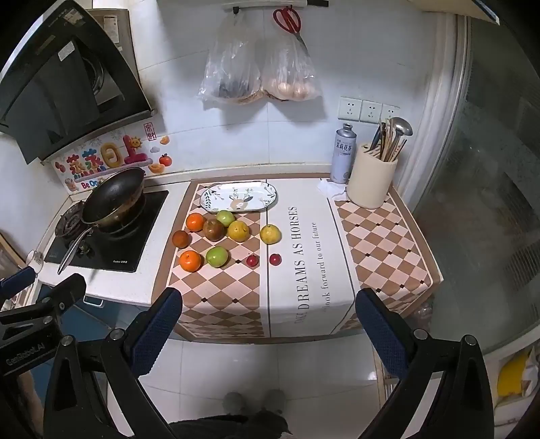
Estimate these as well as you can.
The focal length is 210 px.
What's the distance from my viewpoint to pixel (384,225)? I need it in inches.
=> Approx. 25.5 in.
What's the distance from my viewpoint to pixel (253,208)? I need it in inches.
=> Approx. 27.4 in.
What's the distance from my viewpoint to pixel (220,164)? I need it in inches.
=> Approx. 32.3 in.
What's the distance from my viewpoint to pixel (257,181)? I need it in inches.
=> Approx. 31.6 in.
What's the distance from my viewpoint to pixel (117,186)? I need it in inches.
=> Approx. 27.7 in.
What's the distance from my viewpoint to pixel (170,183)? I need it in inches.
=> Approx. 33.6 in.
